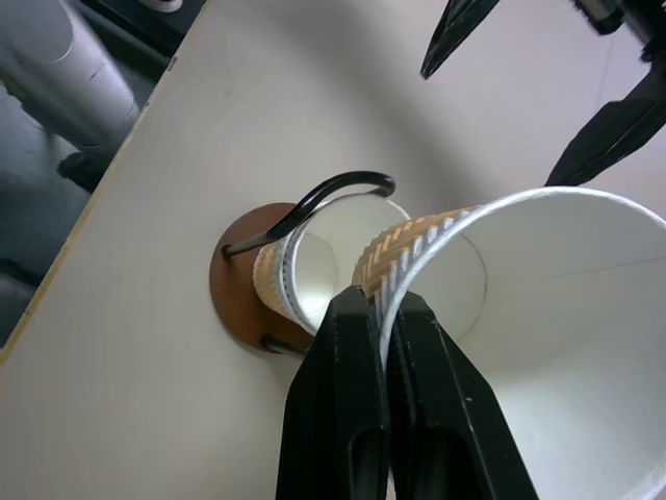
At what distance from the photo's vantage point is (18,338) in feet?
0.750

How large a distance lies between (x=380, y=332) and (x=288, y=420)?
0.070ft

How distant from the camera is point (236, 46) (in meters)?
0.289

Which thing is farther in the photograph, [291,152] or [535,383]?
[291,152]

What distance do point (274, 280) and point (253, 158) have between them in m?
0.108

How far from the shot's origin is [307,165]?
1.007 feet

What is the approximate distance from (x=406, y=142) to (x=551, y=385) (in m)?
0.273

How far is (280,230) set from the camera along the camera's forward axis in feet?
0.587

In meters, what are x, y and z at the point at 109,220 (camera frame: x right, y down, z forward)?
(-0.132, -0.018, 0.247)

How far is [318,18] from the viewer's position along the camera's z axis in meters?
0.322

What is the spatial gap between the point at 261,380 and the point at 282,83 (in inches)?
8.42

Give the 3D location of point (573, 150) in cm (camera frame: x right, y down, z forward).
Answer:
(10.4, -4.2, 17.3)

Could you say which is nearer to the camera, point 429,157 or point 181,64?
point 181,64

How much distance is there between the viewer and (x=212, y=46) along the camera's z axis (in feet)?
0.922

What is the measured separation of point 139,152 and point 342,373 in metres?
0.242

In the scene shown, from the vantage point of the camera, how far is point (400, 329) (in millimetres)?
70

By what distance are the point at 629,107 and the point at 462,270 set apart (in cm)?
10.7

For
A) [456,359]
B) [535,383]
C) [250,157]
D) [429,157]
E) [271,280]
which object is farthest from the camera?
[429,157]

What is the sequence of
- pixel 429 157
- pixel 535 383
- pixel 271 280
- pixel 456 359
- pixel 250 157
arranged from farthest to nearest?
1. pixel 429 157
2. pixel 250 157
3. pixel 271 280
4. pixel 535 383
5. pixel 456 359

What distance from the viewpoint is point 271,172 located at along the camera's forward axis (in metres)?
0.293

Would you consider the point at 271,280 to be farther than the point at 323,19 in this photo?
No

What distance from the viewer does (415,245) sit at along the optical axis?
76 millimetres

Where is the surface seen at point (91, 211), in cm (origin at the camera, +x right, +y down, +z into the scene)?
(-14.1, -2.3, 24.3)
